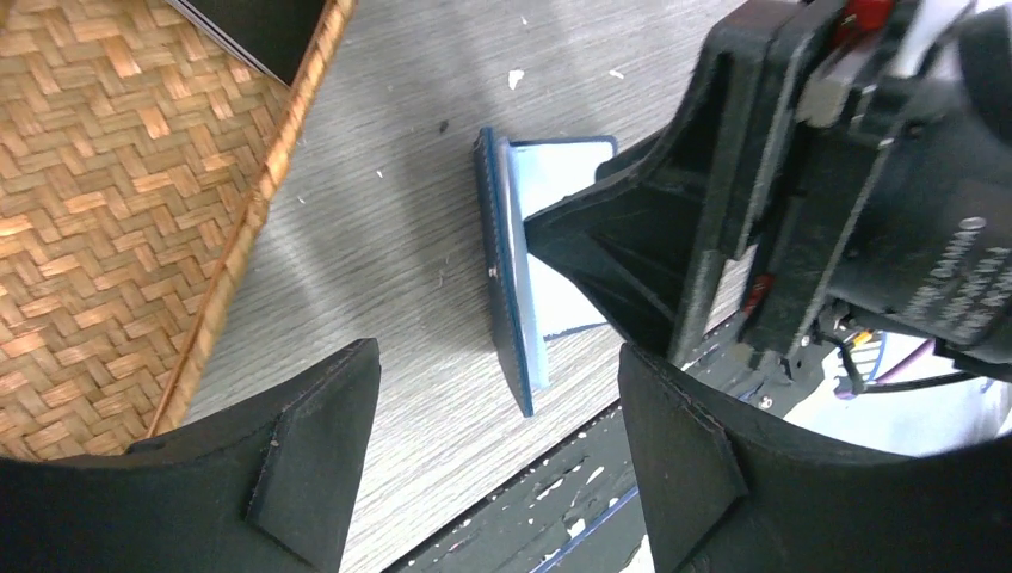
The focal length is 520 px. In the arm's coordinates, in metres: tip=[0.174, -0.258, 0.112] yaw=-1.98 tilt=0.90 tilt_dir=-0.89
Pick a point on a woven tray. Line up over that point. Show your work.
Woven tray: pixel (119, 179)
Where the gripper would land: (387, 309)
Offset right in the picture ≈ -0.095 m
Offset up in the picture ≈ 0.053 m
Picture right, in the arm's axes = (cos(yaw), sin(yaw)) = (cos(-1.98), sin(-1.98)) = (-0.398, -0.917)
Picture up, in the arm's axes = (-sin(yaw), cos(yaw)) = (0.917, -0.398)
Move = offset right × picture right + offset up × picture up = -0.095 × (-0.398, -0.917) + 0.053 × (0.917, -0.398) = (0.086, 0.066) m
New position = tip + move = (0.174, -0.258) + (0.086, 0.066) = (0.260, -0.192) m
Length of the move = √(0.086² + 0.066²) = 0.108 m
Lined up to begin with (within 0.02 m)? 0.108 ≥ 0.02, so no
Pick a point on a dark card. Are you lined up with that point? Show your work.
Dark card: pixel (255, 30)
Where the gripper would land: (387, 309)
Offset right in the picture ≈ -0.052 m
Offset up in the picture ≈ 0.102 m
Picture right, in the arm's axes = (cos(yaw), sin(yaw)) = (cos(-1.98), sin(-1.98)) = (-0.398, -0.917)
Picture up, in the arm's axes = (-sin(yaw), cos(yaw)) = (0.917, -0.398)
Move = offset right × picture right + offset up × picture up = -0.052 × (-0.398, -0.917) + 0.102 × (0.917, -0.398) = (0.114, 0.007) m
New position = tip + move = (0.174, -0.258) + (0.114, 0.007) = (0.288, -0.251) m
Length of the move = √(0.114² + 0.007²) = 0.114 m
Lined up (within 0.02 m)? 0.114 ≥ 0.02, so no
